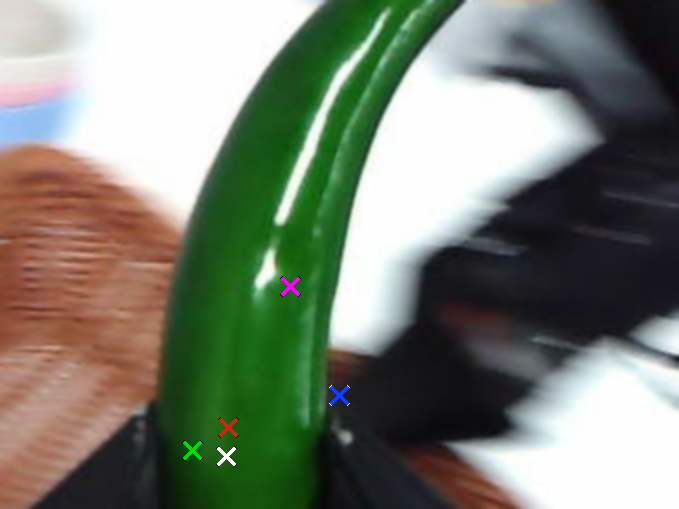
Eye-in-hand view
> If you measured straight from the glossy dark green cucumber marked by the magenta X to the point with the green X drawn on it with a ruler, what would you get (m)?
Looks like 0.022 m.
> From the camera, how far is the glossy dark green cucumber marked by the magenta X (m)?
Depth: 0.115 m.
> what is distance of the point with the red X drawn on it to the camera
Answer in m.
Depth: 0.111 m.
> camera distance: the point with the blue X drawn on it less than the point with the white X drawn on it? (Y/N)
N
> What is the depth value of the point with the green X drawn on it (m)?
The camera is 0.111 m from the point with the green X drawn on it.
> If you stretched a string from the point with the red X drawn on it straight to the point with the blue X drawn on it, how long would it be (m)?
It's about 0.217 m.
